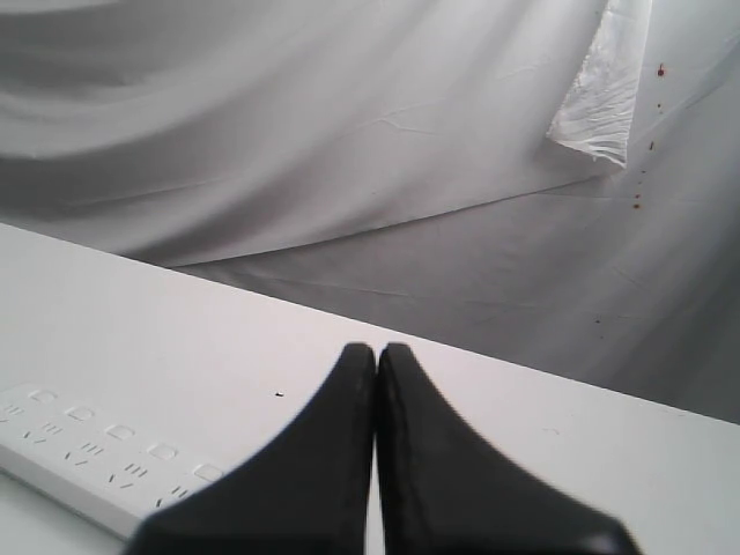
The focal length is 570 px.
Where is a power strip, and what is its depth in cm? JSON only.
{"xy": [111, 471], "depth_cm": 39.5}
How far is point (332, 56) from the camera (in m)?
1.194
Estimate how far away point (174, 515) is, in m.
0.058
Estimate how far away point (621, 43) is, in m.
1.022
